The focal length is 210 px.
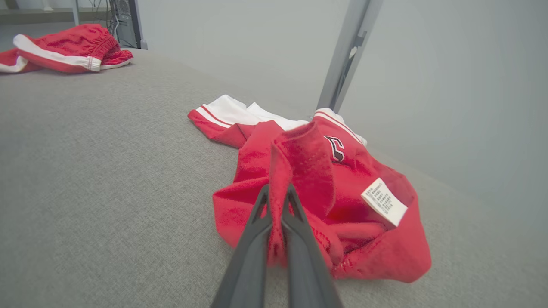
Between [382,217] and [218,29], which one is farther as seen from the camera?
[218,29]

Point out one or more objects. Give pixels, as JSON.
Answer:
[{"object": "red cloth", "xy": [301, 171]}]

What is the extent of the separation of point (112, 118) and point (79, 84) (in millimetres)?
128

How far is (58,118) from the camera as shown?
0.821 feet

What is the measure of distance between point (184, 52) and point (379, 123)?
2.632ft

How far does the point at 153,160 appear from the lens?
221 mm

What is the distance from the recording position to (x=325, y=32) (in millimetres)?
568

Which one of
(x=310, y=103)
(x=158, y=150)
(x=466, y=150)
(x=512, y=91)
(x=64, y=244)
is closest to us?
(x=64, y=244)

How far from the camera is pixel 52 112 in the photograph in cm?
25.7

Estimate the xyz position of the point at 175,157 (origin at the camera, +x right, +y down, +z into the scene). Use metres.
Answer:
(-0.105, 0.004, 0.227)

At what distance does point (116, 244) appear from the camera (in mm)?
152

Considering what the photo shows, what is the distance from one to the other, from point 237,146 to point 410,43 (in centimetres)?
47.5

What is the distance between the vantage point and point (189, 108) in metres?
0.318

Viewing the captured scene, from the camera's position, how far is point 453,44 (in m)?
0.439

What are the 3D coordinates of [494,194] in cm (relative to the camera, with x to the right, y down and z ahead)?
(53.2, 9.7, 48.6)

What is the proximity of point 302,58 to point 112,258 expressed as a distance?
0.630 metres

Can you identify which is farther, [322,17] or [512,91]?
[322,17]

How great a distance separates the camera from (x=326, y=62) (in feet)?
1.958
